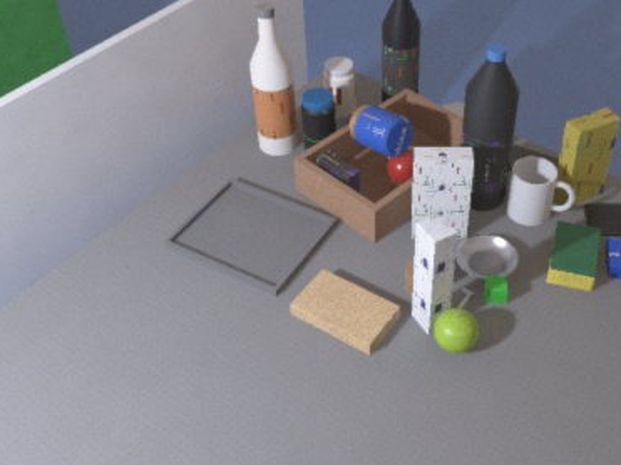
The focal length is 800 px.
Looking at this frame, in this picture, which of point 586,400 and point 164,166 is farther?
point 164,166

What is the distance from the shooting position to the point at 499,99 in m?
1.247

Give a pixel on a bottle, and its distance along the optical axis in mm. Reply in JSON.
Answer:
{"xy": [489, 127], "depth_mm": 1283}

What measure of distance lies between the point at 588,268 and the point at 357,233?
1.280ft

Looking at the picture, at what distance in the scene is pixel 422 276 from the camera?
45.93 inches

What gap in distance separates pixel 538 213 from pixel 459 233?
5.60 inches

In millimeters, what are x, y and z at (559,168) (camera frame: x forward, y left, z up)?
(1374, -437, 112)

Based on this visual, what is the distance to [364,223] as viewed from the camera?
136.5 cm

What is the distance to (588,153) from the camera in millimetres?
1328

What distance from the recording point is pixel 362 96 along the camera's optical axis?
1.681 metres

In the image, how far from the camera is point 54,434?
115.5 cm

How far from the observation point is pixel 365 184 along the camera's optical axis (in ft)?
4.844

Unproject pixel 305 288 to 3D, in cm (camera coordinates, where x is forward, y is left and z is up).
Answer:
(127.9, 0.6, -8.7)

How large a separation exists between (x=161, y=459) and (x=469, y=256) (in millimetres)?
571

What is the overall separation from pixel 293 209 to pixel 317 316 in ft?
0.873

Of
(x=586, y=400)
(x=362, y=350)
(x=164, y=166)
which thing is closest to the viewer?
(x=586, y=400)

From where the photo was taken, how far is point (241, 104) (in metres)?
1.728

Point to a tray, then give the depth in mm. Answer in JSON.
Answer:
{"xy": [251, 236], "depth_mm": 1398}

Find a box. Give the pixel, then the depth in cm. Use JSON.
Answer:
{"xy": [442, 186], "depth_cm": 128.7}

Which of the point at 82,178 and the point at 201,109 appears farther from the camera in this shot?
the point at 201,109
